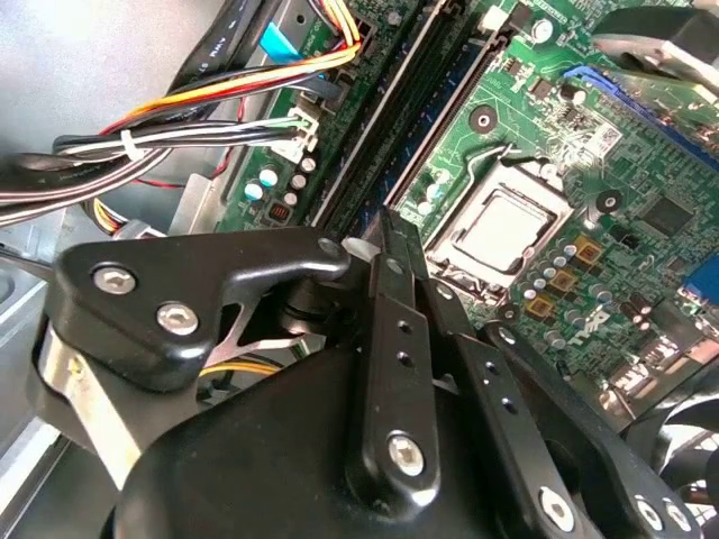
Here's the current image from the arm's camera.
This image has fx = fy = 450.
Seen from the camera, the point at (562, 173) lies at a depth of 20.0 cm.
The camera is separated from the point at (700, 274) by 22.5 cm.
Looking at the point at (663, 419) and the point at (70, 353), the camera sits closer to the point at (70, 353).
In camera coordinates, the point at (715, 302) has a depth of 22.5 cm.
